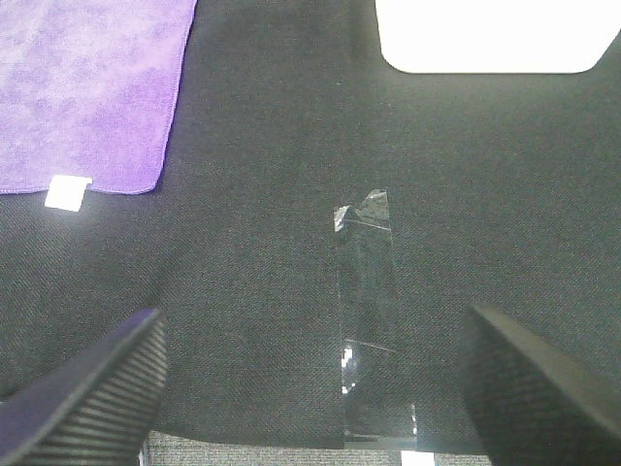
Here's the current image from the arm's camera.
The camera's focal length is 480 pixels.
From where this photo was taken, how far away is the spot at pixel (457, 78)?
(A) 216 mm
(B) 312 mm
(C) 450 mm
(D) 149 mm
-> C
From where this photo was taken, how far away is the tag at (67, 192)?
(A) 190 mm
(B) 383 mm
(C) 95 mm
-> B
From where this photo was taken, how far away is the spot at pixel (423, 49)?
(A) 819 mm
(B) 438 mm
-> B
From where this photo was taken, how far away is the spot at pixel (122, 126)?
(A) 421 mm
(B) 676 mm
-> A
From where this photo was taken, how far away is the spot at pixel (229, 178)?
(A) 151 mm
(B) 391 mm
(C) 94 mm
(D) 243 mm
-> B
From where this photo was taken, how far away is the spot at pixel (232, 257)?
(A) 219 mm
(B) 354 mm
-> B
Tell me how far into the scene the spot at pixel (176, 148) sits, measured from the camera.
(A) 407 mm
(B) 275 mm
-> A
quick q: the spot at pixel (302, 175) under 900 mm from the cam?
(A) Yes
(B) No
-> A
